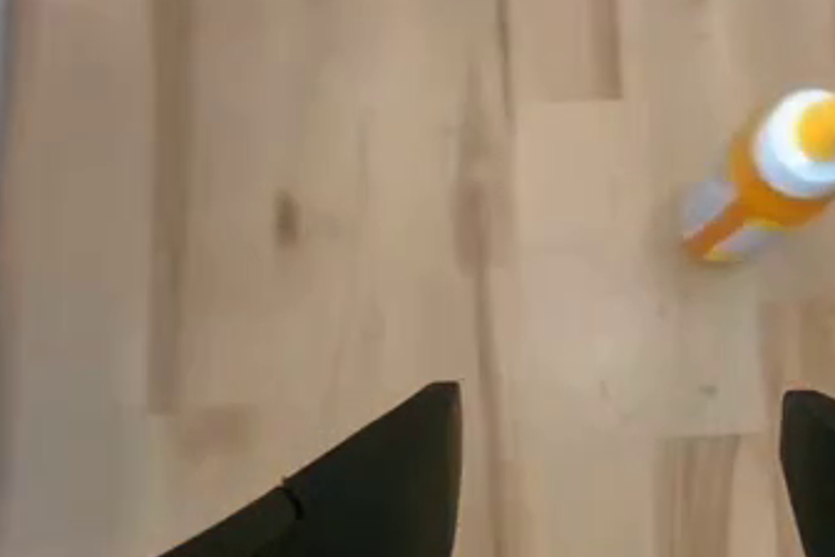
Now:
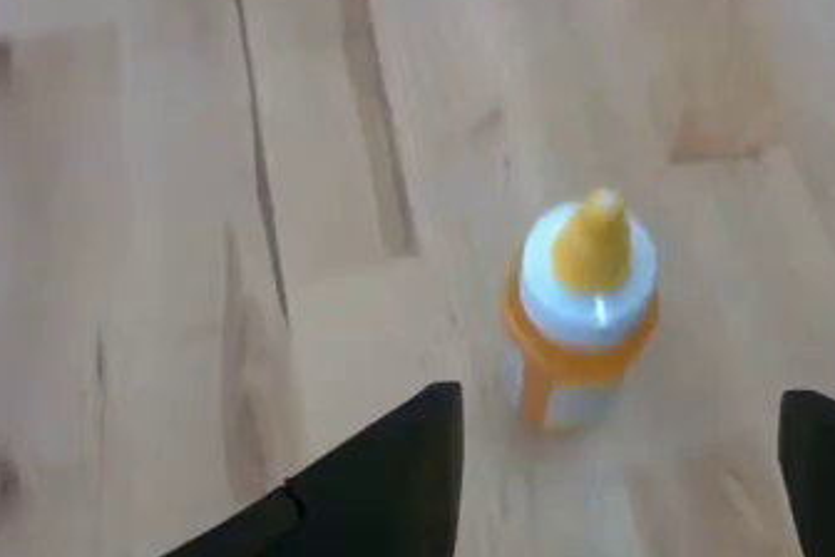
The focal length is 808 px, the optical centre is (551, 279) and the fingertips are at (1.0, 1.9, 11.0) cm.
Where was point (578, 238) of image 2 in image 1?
[833, 116]
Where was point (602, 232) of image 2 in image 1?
out of view
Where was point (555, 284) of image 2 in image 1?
[792, 144]
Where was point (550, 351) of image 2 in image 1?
[763, 194]
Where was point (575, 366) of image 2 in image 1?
[779, 208]
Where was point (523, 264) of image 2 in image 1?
[764, 125]
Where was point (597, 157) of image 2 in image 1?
[778, 46]
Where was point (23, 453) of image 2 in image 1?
[301, 197]
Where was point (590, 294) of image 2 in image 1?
[814, 158]
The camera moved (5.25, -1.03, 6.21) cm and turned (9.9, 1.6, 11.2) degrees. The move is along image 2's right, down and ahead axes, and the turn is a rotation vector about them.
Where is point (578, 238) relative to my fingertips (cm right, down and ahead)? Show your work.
Same point in image 1: (833, 116)
Lens distortion: small
Corrected for the turn = (833, 116) rotated by (-9.9, -1.6, -11.2) degrees = (779, 210)
Disparity in x = 779 - 578 = 201 px
Pixels from centre = 779 - 551 = 228 px
Depth = (focal length · move right - pixels from centre · move ahead) / disparity = (808 · 5.25 - 228 · 6.21) / 201 = (4242 - 1415.88) / 201 = 2826.12 / 201 = 14.1 cm
Right of the camera = (x - centre x) · depth / focal length = (578 - 551) · 14.1 / 808 = 0.5 cm
Down from the camera = (y - centre y) · depth / focal length = (238 - 279) · 14.1 / 808 = -0.7 cm
Offset = (right, down, depth) - fingertips = (0.5, -0.7, 14.1) - (1.0, 1.9, 11.0) = (-0.5, -2.6, 3.1) cm
Would the fingertips close on that exact spot? no
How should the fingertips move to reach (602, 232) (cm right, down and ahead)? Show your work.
Same point in image 1: out of view, so can't triangulate
Depth ≈ 14.0 cm
Right of the camera = (x - centre x) · depth / focal length = (602 - 551) · 14.0 / 808 = 0.9 cm
Down from the camera = (y - centre y) · depth / focal length = (232 - 279) · 14.0 / 808 = -0.8 cm
Offset = (right, down, depth) - fingertips = (0.9, -0.8, 14.0) - (1.0, 1.9, 11.0) = (-0.1, -2.7, 3.0) cm
Would the fingertips close on that exact spot? no
